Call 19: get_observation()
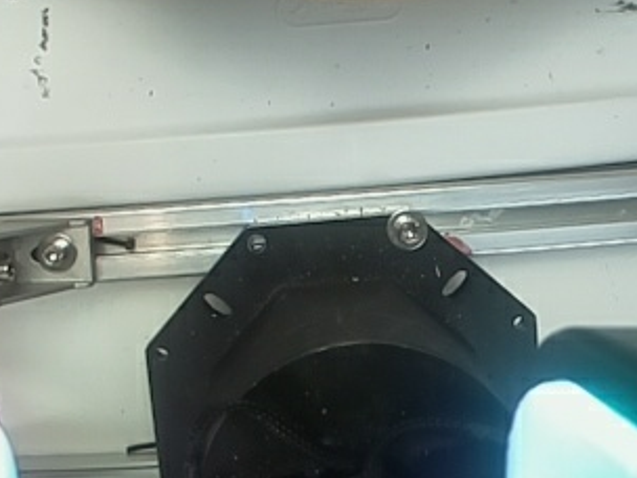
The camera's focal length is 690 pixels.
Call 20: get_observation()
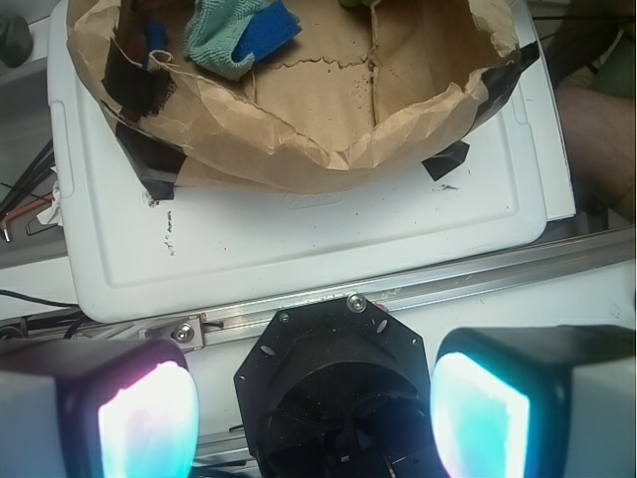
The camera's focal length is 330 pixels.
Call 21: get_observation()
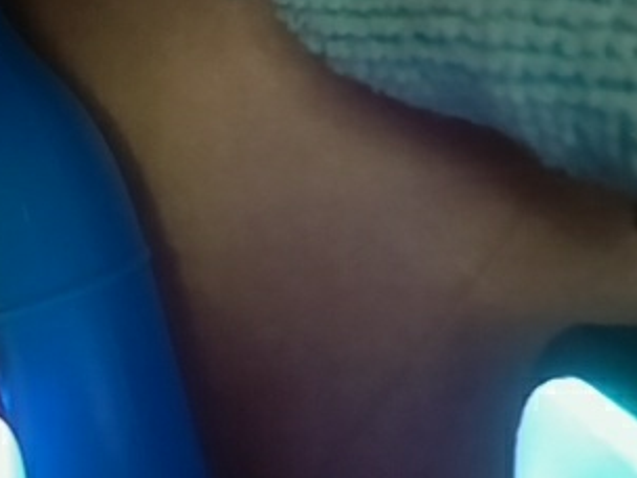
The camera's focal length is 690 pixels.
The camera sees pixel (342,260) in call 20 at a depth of 24.1cm.
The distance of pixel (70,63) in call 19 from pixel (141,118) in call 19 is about 3.2cm.
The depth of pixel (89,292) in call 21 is 7.8cm.
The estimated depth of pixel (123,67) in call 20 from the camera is 11.8cm.
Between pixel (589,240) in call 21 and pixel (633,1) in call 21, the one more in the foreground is pixel (633,1) in call 21.
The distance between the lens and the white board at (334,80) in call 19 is 24.2cm.
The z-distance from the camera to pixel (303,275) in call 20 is 23.9cm.
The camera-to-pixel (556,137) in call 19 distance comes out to 25.1cm.
